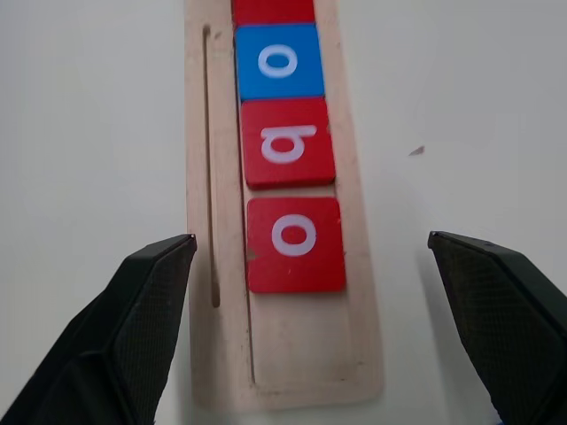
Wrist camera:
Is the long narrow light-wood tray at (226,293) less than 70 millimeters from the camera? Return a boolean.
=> False
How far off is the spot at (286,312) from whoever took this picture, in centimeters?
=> I'd say 12.2 centimeters.
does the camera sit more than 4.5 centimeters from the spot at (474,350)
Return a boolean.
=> True
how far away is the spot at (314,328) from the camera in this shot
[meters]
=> Maybe 0.121 meters.
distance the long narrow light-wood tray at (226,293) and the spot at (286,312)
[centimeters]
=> 2.2 centimeters
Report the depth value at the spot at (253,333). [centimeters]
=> Close to 12.0 centimeters.
